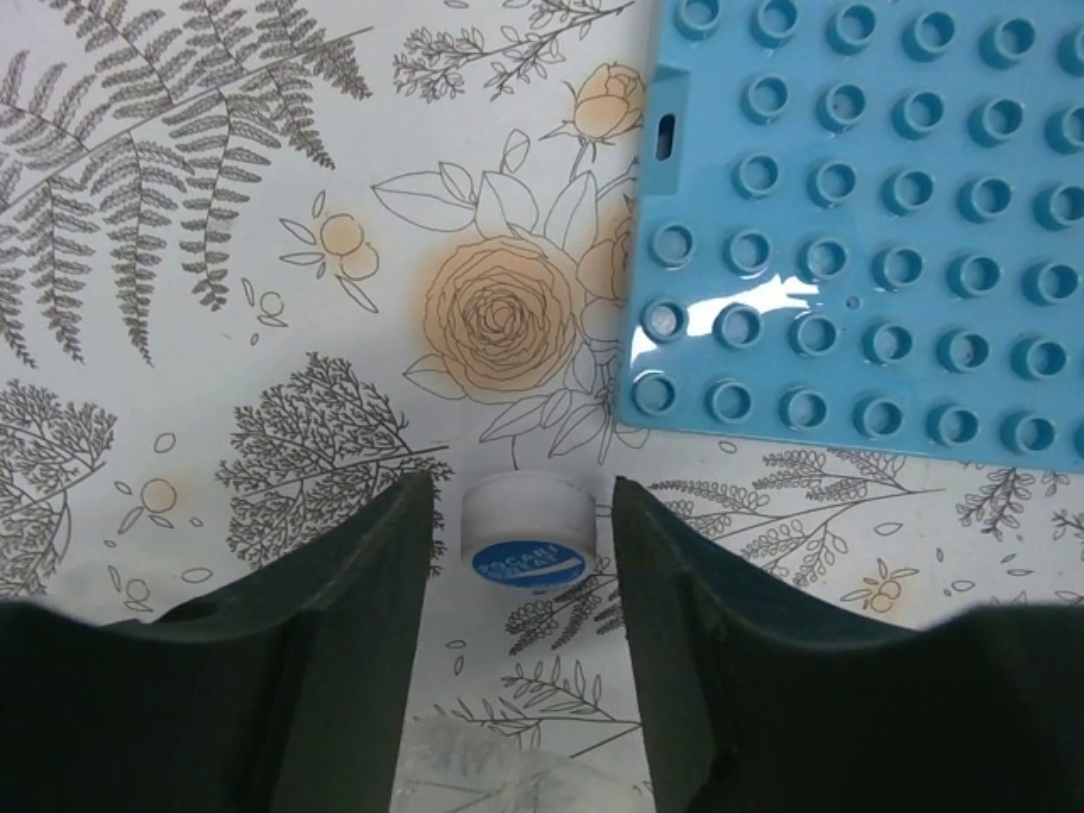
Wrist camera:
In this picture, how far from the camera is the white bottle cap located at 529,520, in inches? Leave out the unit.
5.4
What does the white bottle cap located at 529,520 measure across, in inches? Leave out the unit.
1.1
